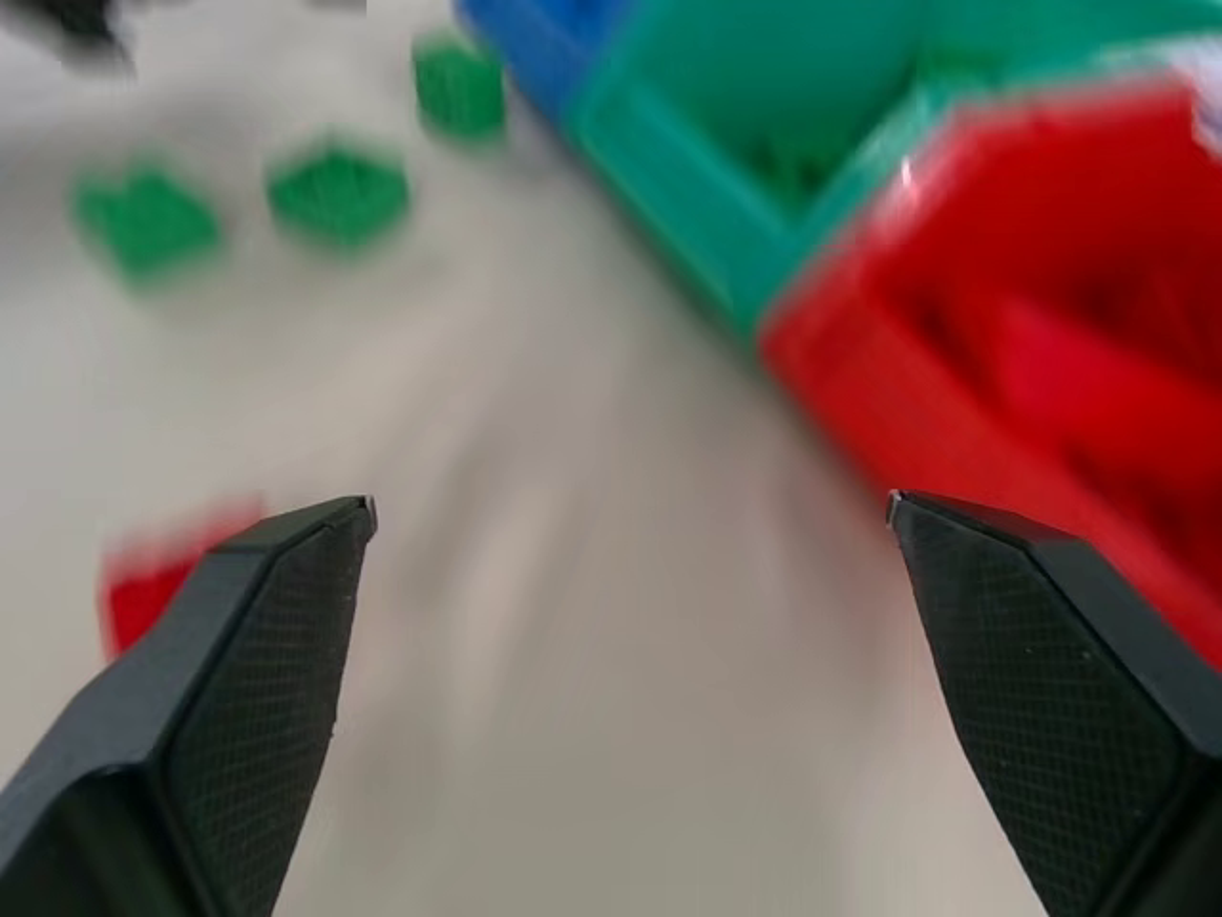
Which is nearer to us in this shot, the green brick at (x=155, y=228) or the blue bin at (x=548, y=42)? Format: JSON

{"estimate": "green brick"}

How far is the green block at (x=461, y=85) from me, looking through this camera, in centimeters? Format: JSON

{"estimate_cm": 27.2}

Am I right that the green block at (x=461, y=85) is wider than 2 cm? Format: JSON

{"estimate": true}

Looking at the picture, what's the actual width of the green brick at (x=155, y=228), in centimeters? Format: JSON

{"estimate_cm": 3.3}

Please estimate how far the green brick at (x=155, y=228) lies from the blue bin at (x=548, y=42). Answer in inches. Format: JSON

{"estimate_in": 5.6}

